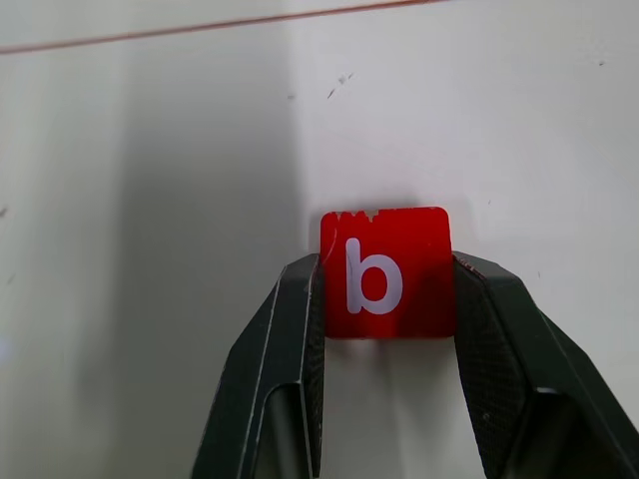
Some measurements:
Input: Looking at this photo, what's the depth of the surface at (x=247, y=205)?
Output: 10.8 centimeters
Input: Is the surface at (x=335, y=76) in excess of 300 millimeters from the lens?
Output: no
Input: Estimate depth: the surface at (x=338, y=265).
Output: 10.0 centimeters
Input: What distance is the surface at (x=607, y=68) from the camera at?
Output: 11.7 centimeters
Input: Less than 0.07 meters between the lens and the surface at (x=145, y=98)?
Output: no
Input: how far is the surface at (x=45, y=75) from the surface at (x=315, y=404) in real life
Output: 13.3 centimeters
